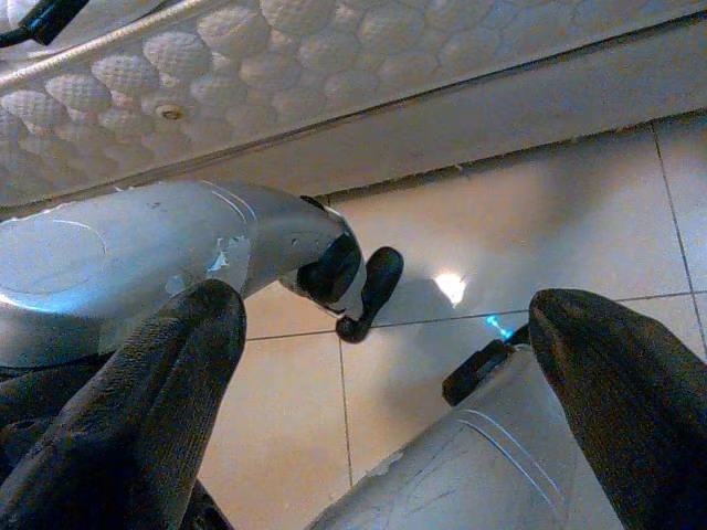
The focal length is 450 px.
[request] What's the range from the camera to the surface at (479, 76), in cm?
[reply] 47
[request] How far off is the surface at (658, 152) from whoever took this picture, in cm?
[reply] 62
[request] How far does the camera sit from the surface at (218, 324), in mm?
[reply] 89
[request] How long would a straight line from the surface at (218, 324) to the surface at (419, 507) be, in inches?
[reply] 4
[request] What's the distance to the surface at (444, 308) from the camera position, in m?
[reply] 0.71
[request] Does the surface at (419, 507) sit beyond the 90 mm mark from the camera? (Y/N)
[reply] Y.
